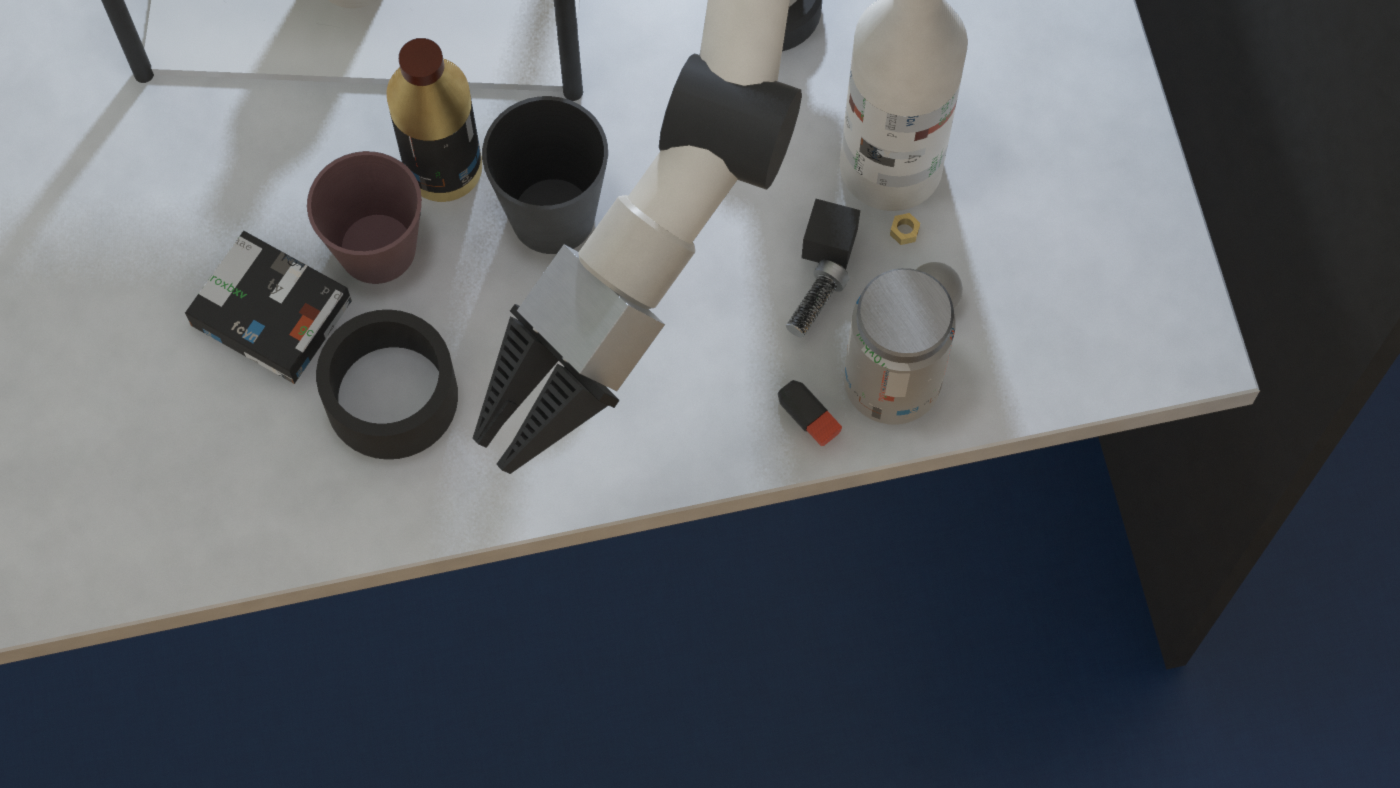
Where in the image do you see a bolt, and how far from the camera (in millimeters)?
[817,296], 1819 millimeters

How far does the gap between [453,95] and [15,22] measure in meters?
0.391

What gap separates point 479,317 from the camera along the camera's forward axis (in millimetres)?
1834

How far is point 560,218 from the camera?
69.85 inches

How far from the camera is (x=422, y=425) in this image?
5.765 feet

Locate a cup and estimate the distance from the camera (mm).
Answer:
(547, 170), 1859 mm

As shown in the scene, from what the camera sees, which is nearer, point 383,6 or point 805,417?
point 805,417

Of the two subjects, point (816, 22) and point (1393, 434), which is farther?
point (1393, 434)

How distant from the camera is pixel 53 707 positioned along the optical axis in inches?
99.80

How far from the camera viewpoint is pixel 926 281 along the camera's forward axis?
5.593 feet

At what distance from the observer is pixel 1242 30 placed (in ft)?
6.258

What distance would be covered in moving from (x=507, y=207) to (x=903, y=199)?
29.0 cm

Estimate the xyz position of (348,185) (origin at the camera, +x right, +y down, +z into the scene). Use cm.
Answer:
(-25.0, -14.8, 181.9)

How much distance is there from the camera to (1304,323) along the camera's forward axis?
1.902 m

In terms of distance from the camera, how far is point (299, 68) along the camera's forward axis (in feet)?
6.222

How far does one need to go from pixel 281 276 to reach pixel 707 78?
0.489 m

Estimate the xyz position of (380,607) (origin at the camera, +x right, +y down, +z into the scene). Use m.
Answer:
(-0.322, 0.215, 2.572)

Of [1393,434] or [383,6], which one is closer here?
[383,6]

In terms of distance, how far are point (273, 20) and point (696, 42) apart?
1.039 ft
